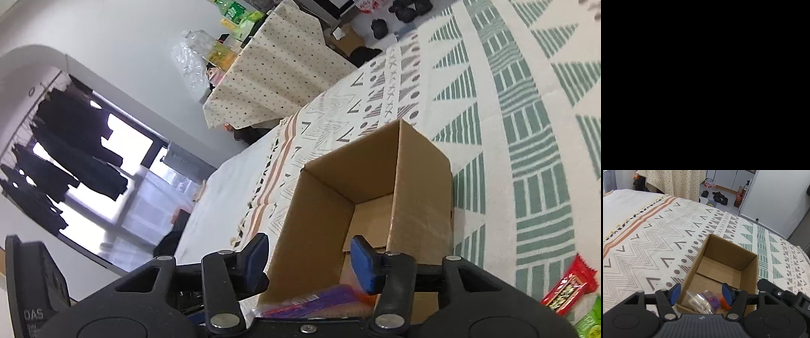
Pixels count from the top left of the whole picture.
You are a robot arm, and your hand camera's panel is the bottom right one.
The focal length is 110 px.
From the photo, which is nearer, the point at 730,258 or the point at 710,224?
the point at 730,258

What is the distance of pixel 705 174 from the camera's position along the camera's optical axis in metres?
0.780

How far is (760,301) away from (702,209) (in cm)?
59.3

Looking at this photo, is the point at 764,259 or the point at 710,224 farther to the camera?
the point at 710,224

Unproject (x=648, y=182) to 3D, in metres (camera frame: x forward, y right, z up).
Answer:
(0.574, -0.419, 0.543)

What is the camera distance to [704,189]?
205.9cm

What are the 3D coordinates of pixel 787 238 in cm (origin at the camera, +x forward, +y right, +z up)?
(141.8, 137.0, 27.4)

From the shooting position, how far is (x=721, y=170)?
6.384 ft

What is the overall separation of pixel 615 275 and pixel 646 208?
0.415 m

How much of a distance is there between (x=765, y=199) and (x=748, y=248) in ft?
3.990

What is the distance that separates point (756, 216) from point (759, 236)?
1.117m

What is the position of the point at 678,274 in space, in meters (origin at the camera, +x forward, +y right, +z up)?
(0.297, -0.081, -0.058)

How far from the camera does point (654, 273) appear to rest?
0.283 m

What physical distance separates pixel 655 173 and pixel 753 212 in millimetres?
1344

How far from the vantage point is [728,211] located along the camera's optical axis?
5.184ft

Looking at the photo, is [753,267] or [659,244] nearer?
[753,267]

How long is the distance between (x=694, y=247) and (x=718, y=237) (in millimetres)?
124

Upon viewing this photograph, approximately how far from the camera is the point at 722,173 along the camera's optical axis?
78.12 inches

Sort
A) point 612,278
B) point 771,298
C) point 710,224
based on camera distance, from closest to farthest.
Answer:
point 771,298, point 612,278, point 710,224

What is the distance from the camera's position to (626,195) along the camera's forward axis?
0.583 meters

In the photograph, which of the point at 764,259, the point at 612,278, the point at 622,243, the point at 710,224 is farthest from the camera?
the point at 710,224

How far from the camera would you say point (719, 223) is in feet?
1.733

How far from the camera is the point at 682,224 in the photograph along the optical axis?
455mm
